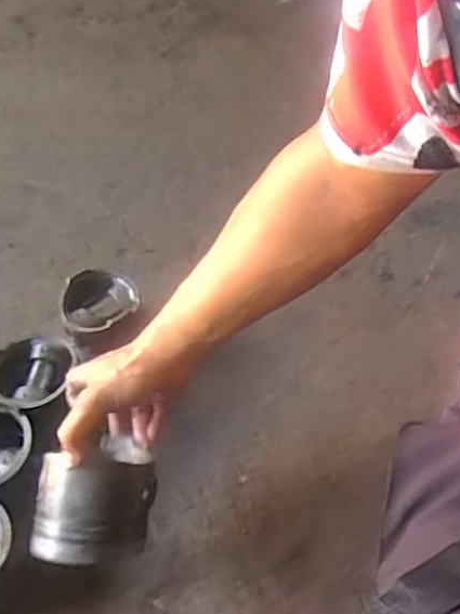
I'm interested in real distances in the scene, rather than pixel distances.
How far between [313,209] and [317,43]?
3.358ft

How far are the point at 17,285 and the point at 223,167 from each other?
1.259 ft

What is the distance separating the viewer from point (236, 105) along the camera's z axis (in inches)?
47.57

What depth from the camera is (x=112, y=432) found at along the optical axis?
655mm

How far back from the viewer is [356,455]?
2.450 ft

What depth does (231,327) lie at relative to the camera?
21.22 inches

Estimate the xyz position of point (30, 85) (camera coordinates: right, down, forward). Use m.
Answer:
(-0.389, -0.435, 1.266)

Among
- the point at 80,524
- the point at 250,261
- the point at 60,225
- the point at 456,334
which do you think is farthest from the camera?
the point at 60,225

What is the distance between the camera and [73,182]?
3.456 ft

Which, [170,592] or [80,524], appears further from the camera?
[170,592]

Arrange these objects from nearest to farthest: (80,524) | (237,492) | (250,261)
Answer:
(250,261) → (80,524) → (237,492)

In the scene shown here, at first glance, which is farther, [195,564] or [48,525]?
[195,564]

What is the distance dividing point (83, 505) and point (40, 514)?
48 mm

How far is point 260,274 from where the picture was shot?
48.1 centimetres

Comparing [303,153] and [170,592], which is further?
[170,592]

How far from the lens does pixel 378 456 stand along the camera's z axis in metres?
0.745

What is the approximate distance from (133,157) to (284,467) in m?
0.594

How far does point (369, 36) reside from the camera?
9.45 inches

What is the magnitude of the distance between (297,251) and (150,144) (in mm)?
727

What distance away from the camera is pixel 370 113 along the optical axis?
27.0 cm

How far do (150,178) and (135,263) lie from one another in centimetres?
18.6

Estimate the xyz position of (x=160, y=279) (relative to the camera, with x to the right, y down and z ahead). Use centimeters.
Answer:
(-9.6, -4.0, 92.9)

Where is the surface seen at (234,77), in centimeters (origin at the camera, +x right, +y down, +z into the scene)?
(0.8, -45.8, 126.7)
